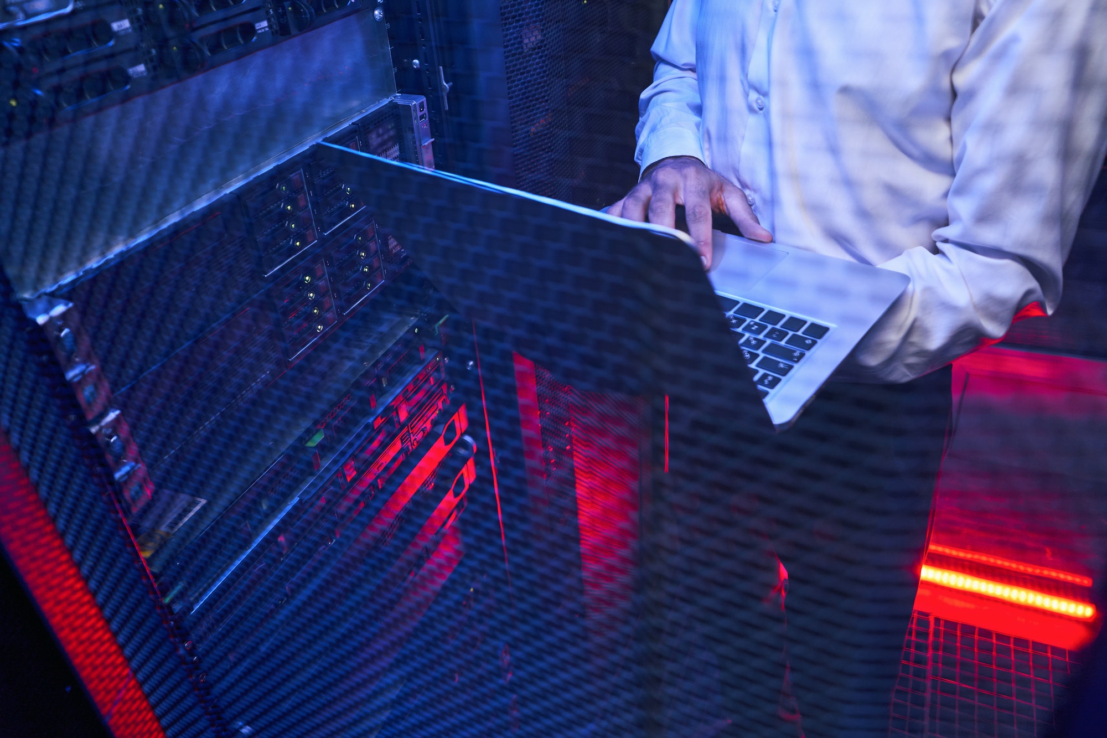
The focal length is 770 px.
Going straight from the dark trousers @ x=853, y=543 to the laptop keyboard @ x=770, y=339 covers 27.9 centimetres.
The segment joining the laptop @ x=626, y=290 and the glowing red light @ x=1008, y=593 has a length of 108.7 centimetres.
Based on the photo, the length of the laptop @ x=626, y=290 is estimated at 45.6 centimetres.
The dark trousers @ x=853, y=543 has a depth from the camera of 79.9 centimetres.
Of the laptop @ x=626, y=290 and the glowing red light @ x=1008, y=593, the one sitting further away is the glowing red light.
